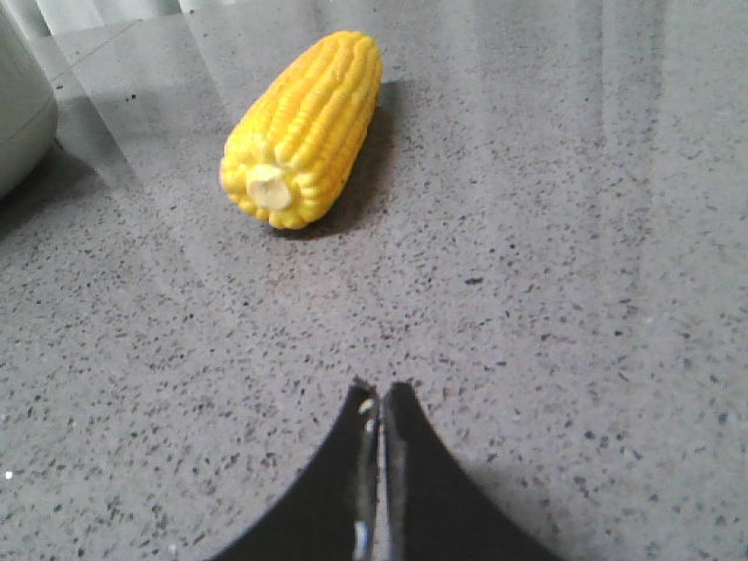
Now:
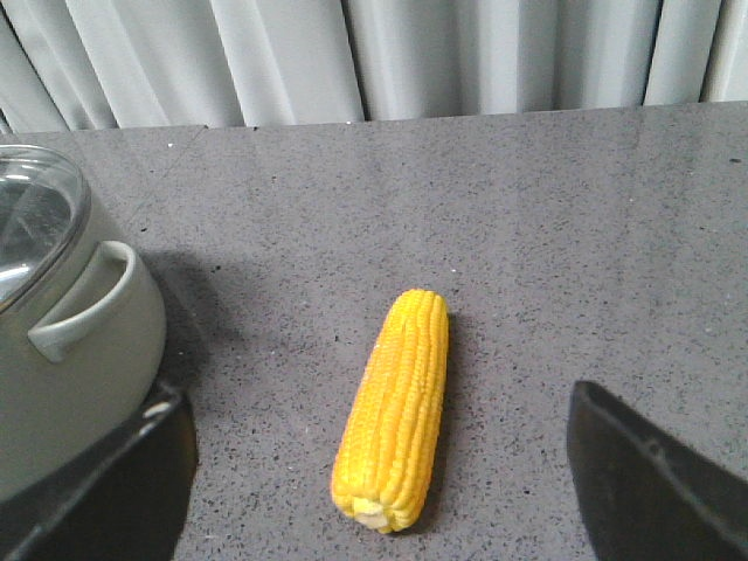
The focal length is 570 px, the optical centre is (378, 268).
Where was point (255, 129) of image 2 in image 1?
[191, 12]
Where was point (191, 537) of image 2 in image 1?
[57, 279]
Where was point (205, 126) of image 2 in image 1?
[139, 19]
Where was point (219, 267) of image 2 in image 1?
[134, 96]
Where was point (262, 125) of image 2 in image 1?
[199, 8]
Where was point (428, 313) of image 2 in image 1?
[353, 40]
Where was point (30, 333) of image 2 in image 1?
out of view
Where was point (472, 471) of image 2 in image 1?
[408, 179]
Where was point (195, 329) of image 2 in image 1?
[99, 138]
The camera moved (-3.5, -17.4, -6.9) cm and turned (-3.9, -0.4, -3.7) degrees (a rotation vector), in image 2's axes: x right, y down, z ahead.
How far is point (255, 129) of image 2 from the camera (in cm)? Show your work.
In image 1: (191, 12)
Lens distortion: small
Without the rotation = (191, 12) rotated by (3.9, 0.4, 3.7) degrees = (208, -47)
Shift in y = -47 − 129 = -176 px
Pixels from centre = -47 − 268 = -315 px
Depth = (focal length × move down − pixels from centre × move ahead) / shift = (570 × (-17.4) − (-315) × (-6.9)) / (-176) = (-9918 − 2173.5) / (-176) = -12091.5 / (-176) = 68.7 cm
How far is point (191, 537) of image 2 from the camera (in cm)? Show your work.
In image 1: (57, 279)
Lens distortion: small
Without the rotation = (57, 279) rotated by (3.9, 0.4, 3.7) degrees = (63, 220)
Shift in y = 220 − 537 = -317 px
Pixels from centre = 220 − 268 = -48 px
Depth = (focal length × move down − pixels from centre × move ahead) / shift = (570 × (-17.4) − (-48) × (-6.9)) / (-317) = (-9918 − 331.2) / (-317) = -10249.2 / (-317) = 32.3 cm
